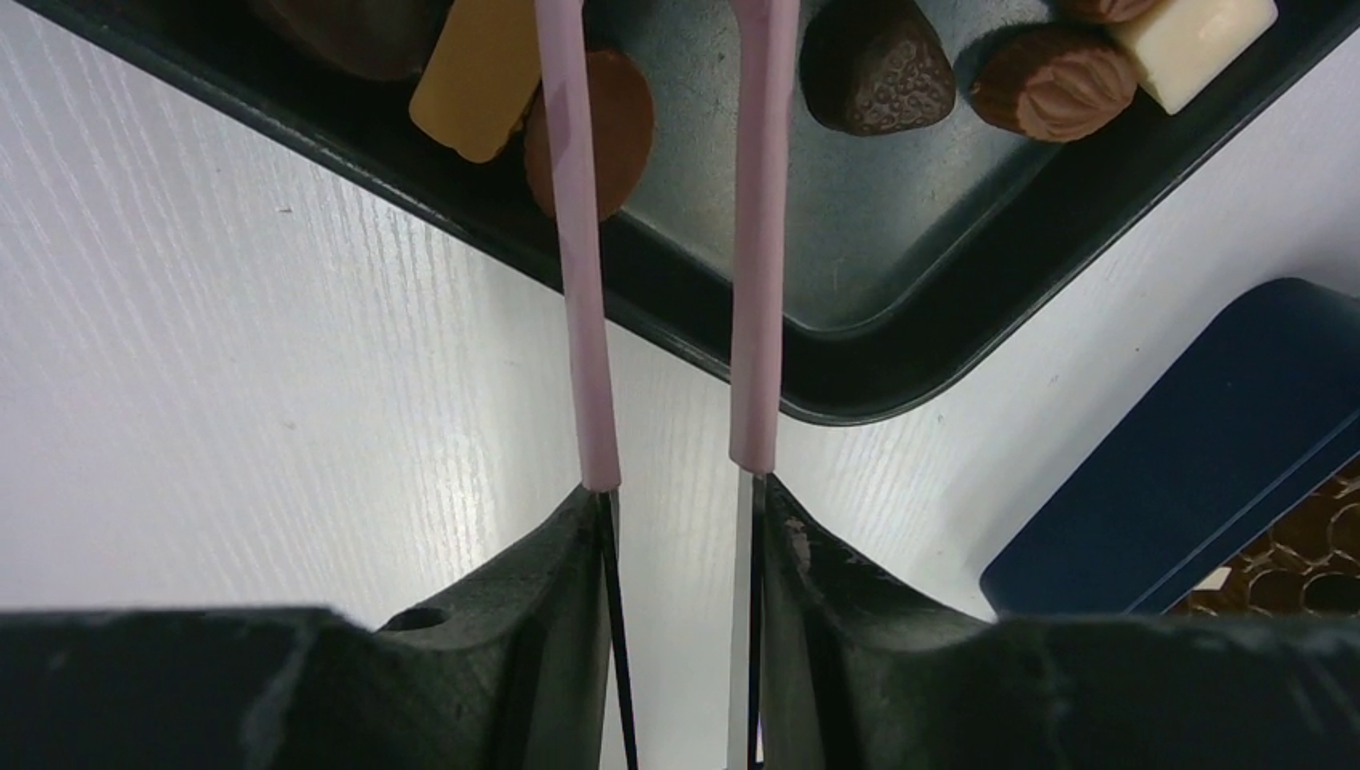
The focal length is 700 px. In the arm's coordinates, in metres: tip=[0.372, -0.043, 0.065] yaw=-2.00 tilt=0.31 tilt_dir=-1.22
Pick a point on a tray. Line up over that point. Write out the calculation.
Tray: pixel (932, 255)
Where the gripper would land: (637, 335)
Error right in the picture ≈ 0.086 m
Error up in the picture ≈ 0.014 m
Picture right, in the arm's axes = (cos(yaw), sin(yaw)) = (cos(-2.00), sin(-2.00)) = (-0.416, -0.909)
Picture up, in the arm's axes = (-sin(yaw), cos(yaw)) = (0.909, -0.416)
Move = error right × picture right + error up × picture up = 0.086 × (-0.416, -0.909) + 0.014 × (0.909, -0.416) = (-0.023, -0.084) m
Goal = tip + move = (0.372, -0.043) + (-0.023, -0.084) = (0.349, -0.127) m
Length of the move = √((-0.023)² + (-0.084)²) = 0.087 m
Already lined up (within 0.02 m)? 0.087 ≥ 0.02, so no
